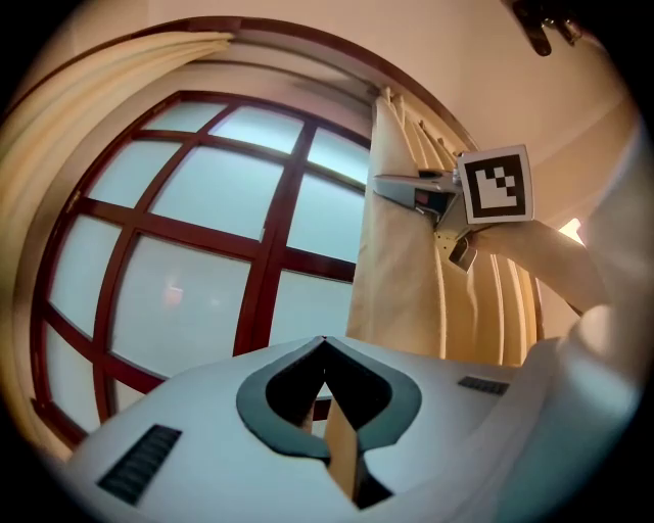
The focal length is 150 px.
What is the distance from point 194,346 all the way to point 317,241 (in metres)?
0.298

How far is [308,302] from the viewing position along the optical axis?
0.279 meters

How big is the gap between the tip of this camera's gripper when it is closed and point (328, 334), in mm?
188

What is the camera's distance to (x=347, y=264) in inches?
13.21

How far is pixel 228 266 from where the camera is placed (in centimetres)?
24.1

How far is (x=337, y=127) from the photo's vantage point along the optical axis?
497 millimetres

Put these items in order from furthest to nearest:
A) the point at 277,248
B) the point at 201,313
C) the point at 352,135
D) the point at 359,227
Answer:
the point at 352,135
the point at 359,227
the point at 277,248
the point at 201,313

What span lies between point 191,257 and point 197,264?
0.017m

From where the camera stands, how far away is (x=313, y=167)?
387 mm

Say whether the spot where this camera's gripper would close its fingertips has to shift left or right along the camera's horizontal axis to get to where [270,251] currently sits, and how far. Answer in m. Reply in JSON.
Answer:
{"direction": "left", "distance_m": 0.111}

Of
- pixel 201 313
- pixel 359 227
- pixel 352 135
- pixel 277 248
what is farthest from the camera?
pixel 352 135

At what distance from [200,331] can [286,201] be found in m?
0.298

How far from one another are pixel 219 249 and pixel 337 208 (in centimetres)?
27.9

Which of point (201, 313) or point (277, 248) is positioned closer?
point (201, 313)

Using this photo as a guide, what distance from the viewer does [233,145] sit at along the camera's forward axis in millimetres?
311

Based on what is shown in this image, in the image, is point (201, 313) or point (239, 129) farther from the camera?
point (239, 129)

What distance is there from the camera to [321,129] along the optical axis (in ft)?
1.530

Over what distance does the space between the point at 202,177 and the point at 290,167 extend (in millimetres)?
211

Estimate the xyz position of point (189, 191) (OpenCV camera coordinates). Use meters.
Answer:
(-0.282, -0.139, 0.243)

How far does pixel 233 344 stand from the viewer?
0.681 ft

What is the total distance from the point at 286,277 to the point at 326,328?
12.2 cm

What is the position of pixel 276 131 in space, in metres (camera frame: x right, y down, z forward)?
(-0.151, -0.391, 0.381)

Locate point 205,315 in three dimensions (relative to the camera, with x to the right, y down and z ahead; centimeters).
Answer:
(-19.4, 9.2, 20.4)

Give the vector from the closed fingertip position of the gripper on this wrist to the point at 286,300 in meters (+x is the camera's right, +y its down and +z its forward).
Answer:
(-0.078, 0.023, 0.155)

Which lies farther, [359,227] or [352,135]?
[352,135]

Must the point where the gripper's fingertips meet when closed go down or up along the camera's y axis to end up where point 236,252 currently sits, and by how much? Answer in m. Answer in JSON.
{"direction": "up", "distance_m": 0.063}

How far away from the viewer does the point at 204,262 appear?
227 mm
